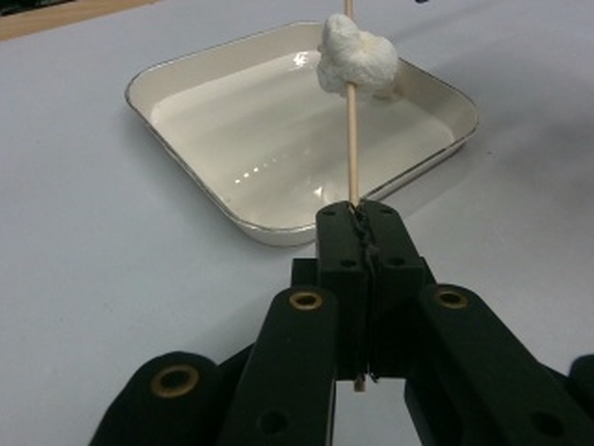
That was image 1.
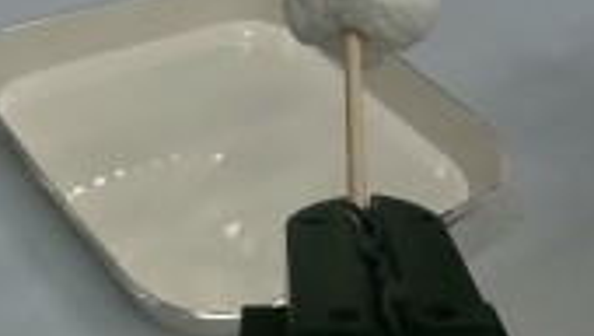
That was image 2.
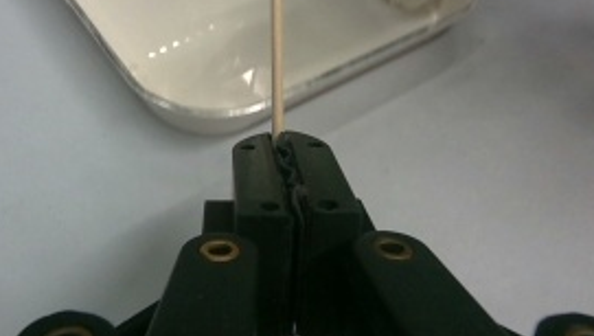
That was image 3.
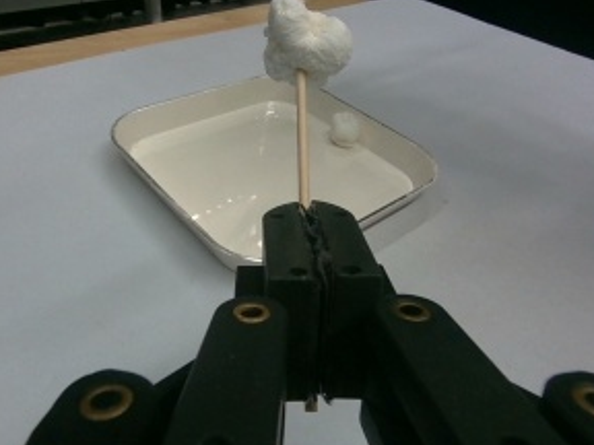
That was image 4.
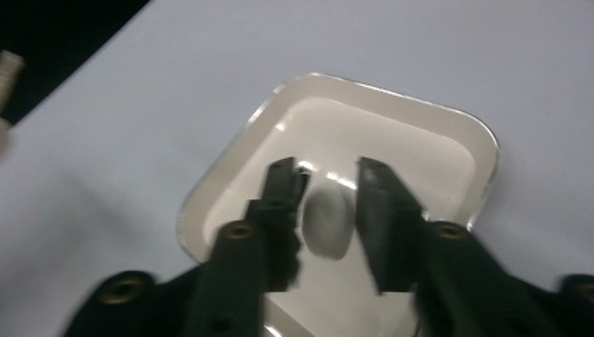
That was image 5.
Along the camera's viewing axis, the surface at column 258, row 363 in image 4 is 0.061 m out.
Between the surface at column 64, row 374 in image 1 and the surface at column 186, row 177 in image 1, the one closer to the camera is the surface at column 64, row 374 in image 1.
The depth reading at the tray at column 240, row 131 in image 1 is 0.225 m.
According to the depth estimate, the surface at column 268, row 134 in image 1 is 0.223 m from the camera.
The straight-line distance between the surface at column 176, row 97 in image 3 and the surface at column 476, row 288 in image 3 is 0.110 m.
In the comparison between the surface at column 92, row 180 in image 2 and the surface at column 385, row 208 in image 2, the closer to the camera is the surface at column 385, row 208 in image 2.
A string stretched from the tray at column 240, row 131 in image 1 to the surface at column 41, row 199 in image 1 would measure 0.102 m.
